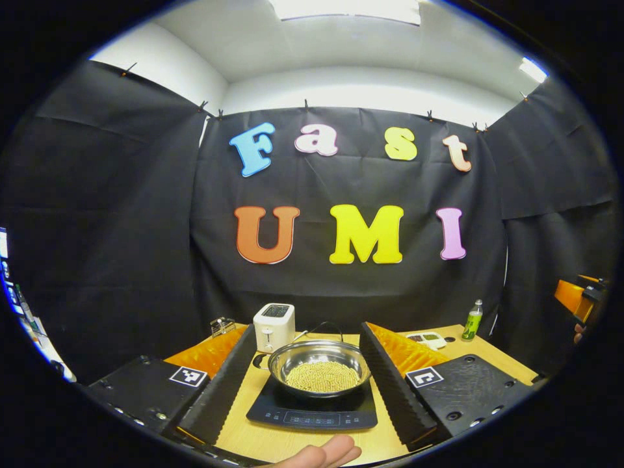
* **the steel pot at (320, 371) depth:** 440 millimetres.
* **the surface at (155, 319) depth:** 643 millimetres.
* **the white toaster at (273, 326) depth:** 602 millimetres.
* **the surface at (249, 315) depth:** 933 millimetres.
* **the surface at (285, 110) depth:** 1035 millimetres.
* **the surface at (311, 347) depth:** 494 millimetres.
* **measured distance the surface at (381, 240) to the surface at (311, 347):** 650 millimetres.
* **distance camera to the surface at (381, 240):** 949 millimetres.
